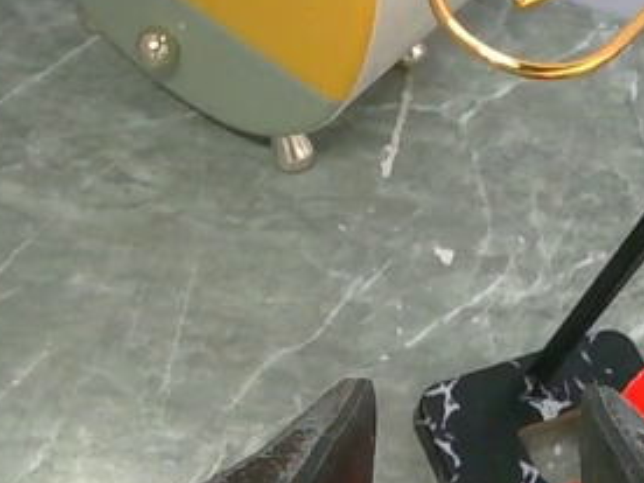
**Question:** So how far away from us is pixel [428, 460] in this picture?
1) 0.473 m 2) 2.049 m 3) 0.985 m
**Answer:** 1) 0.473 m

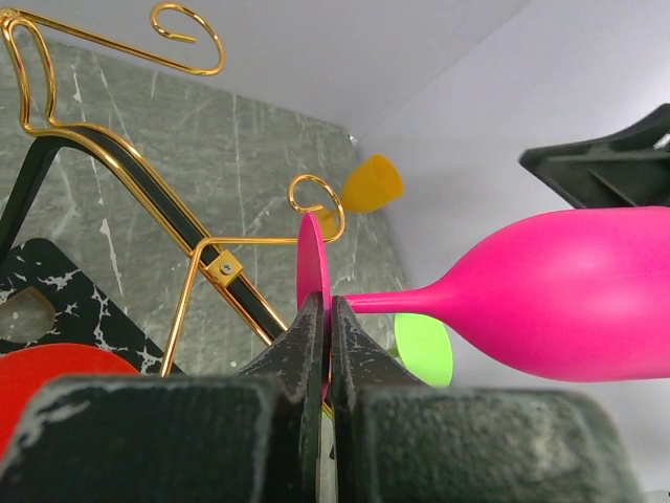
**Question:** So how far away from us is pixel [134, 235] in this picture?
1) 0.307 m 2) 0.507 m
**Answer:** 2) 0.507 m

